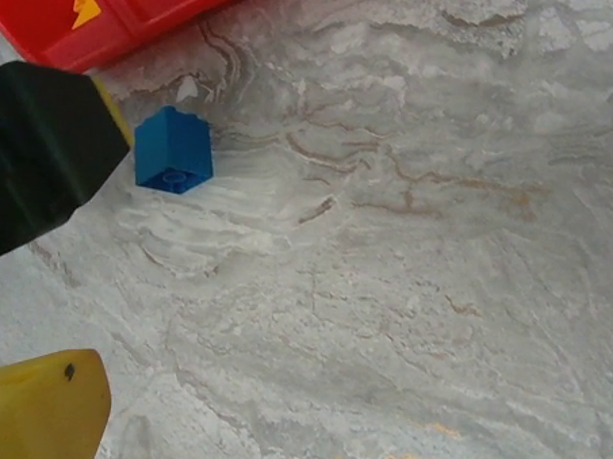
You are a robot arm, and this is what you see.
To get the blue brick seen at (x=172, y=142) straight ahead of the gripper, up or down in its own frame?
down
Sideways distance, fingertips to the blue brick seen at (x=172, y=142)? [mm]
left 108
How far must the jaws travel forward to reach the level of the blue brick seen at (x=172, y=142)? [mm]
209
